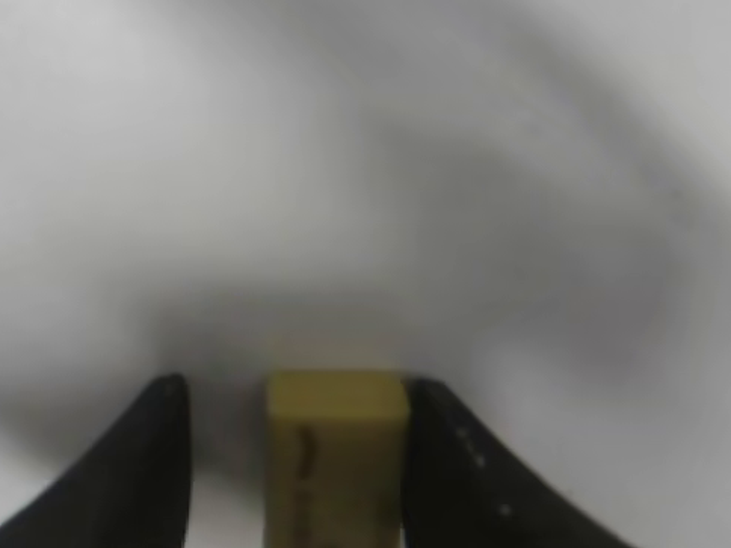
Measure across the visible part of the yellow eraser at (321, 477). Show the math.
Actual size ~ 1.9 cm
Edge pixels: (268, 477), (401, 478)
Size in the image = sqrt((401 - 268)**2 + (478 - 477)**2) = 133 px
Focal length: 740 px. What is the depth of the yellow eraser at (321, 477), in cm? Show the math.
Distance from the camera = focal length * actual size / size in the image = 740 * 1.9 / 133 = 10.6 cm
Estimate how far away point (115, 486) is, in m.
0.085
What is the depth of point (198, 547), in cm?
12.3
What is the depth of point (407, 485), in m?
0.112
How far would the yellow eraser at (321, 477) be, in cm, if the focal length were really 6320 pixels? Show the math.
Distance from the camera = focal length * actual size / size in the image = 6320 * 1.9 / 133 = 90.3 cm
